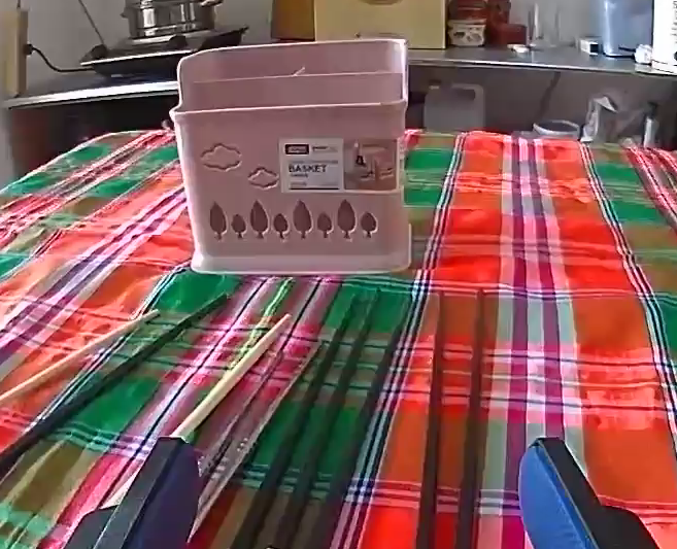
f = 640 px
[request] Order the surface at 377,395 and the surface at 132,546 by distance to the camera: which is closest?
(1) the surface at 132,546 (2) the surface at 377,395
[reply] 1
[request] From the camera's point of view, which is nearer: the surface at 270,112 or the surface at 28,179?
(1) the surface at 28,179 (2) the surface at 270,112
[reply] 2
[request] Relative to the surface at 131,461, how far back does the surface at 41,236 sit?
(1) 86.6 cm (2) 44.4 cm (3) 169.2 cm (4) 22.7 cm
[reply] 4
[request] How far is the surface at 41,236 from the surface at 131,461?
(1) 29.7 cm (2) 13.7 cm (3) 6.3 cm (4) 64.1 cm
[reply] 1
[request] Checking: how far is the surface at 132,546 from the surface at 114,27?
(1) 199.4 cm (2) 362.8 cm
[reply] 1
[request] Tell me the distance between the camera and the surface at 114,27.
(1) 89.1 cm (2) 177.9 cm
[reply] 2
